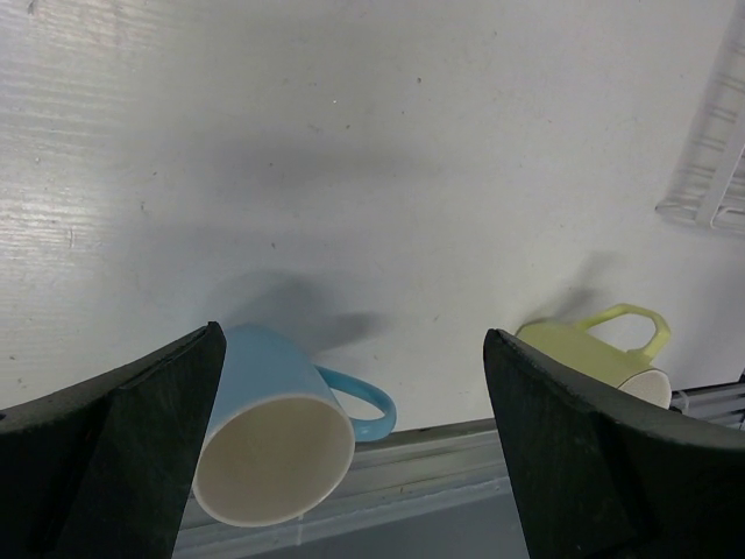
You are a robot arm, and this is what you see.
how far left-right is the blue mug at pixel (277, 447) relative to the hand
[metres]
left: 0.051 metres
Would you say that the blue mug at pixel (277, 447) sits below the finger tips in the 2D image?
yes
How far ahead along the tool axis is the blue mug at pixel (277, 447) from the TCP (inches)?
0.6 inches
